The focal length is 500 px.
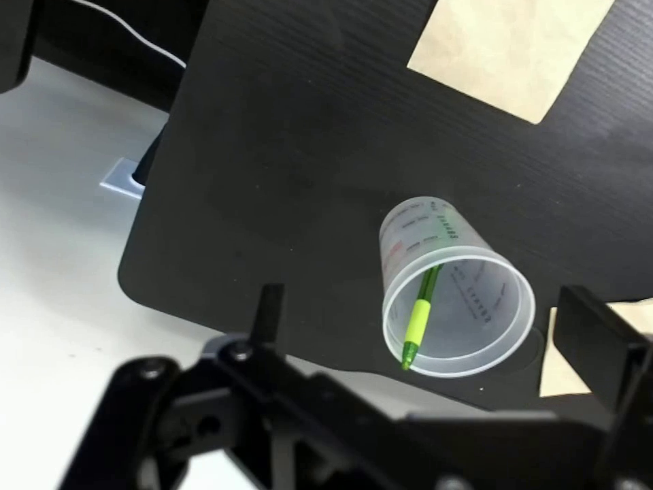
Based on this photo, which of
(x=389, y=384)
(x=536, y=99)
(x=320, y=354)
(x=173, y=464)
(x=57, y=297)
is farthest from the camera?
(x=57, y=297)

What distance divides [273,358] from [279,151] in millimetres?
265

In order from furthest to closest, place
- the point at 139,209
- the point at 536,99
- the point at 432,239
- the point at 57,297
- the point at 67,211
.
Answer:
the point at 67,211 → the point at 57,297 → the point at 139,209 → the point at 536,99 → the point at 432,239

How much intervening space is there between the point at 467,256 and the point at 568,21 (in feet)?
0.575

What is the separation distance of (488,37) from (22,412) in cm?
49.0

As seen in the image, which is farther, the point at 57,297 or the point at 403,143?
the point at 57,297

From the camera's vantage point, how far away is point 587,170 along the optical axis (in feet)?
1.245

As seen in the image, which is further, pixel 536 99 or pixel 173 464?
pixel 536 99

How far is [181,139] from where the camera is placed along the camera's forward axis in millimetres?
352

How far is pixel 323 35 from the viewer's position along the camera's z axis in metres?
0.323

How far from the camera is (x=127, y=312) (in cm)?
56.2

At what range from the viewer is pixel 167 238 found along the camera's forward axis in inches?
15.33

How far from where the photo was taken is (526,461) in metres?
0.085

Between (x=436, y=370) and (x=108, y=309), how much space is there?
1.274 ft

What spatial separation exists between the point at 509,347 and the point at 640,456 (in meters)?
0.250

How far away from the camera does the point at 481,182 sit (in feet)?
1.247

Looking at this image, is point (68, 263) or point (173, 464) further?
point (68, 263)

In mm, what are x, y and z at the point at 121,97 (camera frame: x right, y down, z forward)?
(-383, -275, 933)

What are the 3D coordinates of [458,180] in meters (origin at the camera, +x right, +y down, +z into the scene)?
(0.099, -0.049, 0.378)

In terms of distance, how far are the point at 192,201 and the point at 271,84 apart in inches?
4.19

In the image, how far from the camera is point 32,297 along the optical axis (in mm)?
530

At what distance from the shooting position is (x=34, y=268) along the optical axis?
555mm

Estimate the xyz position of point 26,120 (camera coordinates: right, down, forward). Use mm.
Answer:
(-449, -186, 748)
